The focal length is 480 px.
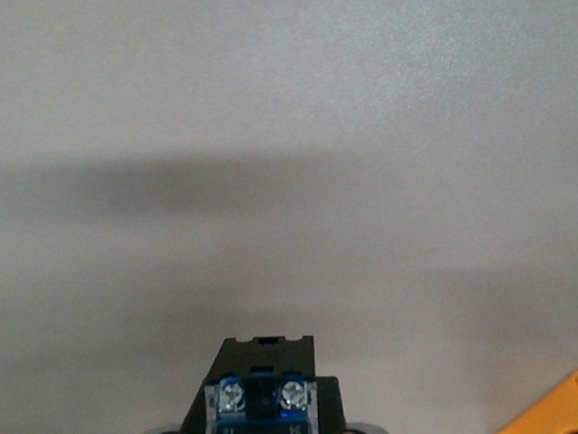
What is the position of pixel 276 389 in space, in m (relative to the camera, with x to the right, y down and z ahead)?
(-0.003, 0.045, 0.124)

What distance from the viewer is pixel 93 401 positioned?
10.40 inches

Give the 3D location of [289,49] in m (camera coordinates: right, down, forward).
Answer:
(0.000, -0.079, 0.226)

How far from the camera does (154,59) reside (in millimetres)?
227

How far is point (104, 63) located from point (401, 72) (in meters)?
0.141

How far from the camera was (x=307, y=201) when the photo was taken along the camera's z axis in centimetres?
24.1

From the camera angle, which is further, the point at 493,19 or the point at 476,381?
the point at 476,381

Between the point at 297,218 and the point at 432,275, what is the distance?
78 millimetres

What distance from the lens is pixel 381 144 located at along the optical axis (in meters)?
0.235

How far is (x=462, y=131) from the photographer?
0.766ft

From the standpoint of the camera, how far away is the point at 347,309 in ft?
0.827

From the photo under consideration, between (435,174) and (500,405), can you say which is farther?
(500,405)

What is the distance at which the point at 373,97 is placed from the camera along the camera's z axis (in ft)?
0.756

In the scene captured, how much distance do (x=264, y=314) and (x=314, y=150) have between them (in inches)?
3.57

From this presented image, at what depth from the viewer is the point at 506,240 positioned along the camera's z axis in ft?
0.802

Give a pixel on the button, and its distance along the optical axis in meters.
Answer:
(259,430), 0.122 meters

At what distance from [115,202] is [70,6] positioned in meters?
0.093
